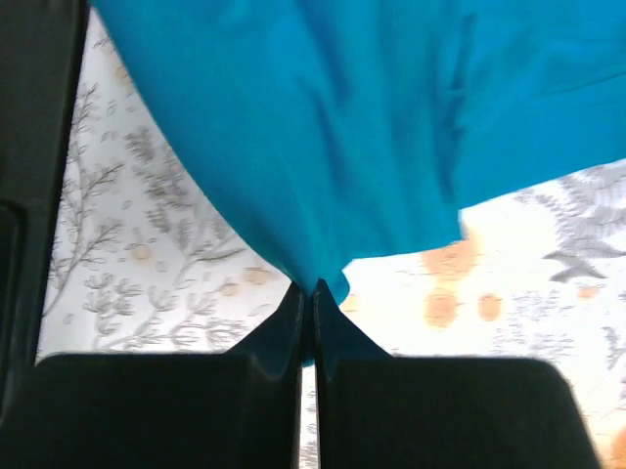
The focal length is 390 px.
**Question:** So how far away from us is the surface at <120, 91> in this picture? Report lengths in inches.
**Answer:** The distance between the lens and the surface at <120, 91> is 7.8 inches.

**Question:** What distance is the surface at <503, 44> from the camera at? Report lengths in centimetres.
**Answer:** From the viewpoint of this photo, the surface at <503, 44> is 22.6 centimetres away.

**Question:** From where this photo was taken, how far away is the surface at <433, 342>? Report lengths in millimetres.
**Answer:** Seen from the camera, the surface at <433, 342> lies at a depth of 271 millimetres.

